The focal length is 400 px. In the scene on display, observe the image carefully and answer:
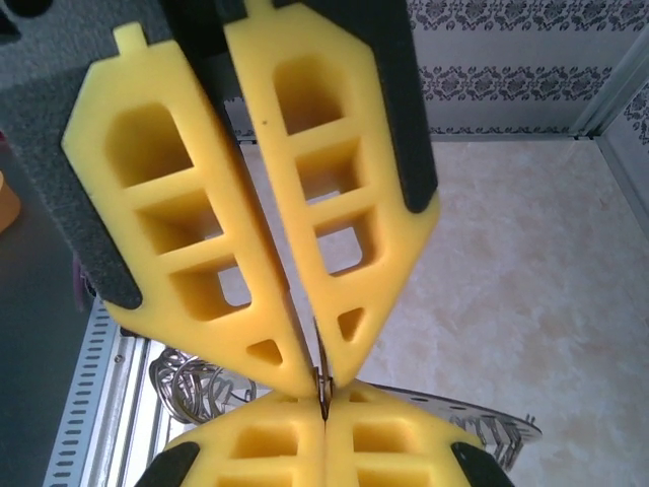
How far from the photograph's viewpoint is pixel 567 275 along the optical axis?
58.7 centimetres

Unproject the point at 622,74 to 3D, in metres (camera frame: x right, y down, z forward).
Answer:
(0.513, -0.299, 0.681)

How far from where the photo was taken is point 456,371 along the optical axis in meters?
0.511

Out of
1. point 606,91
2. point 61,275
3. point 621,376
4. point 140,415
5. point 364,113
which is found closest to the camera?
point 364,113

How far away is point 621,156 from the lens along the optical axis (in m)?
0.719

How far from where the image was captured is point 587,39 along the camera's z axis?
63.3cm

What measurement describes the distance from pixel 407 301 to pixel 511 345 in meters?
0.148

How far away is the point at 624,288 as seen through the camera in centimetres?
57.7

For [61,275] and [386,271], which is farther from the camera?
[61,275]

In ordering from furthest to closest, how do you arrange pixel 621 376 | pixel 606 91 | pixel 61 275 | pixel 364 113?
pixel 606 91 → pixel 61 275 → pixel 621 376 → pixel 364 113

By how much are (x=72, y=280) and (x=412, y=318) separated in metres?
0.483

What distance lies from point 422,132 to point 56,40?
51 mm

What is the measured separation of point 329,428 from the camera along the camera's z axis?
69mm

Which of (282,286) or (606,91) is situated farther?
(606,91)

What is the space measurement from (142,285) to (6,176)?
0.786m

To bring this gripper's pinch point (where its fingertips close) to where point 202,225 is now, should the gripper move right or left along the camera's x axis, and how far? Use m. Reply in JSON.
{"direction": "left", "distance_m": 0.024}

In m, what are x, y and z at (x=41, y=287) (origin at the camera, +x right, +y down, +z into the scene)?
(-0.400, 0.056, 0.556)

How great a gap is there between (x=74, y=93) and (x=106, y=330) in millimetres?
559

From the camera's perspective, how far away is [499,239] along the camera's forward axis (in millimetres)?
616

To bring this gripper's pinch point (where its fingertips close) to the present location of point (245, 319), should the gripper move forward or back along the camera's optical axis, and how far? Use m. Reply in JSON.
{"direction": "back", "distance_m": 0.028}

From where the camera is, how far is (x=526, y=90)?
28.18 inches

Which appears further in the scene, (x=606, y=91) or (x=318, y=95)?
(x=606, y=91)

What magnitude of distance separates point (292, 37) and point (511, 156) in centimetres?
74.6

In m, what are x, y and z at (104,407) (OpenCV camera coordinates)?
(-0.268, 0.194, 0.481)

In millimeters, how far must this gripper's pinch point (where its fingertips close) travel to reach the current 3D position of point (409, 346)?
458

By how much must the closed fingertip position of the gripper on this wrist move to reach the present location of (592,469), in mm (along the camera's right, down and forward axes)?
(310, 221, 364)

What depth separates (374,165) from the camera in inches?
2.43
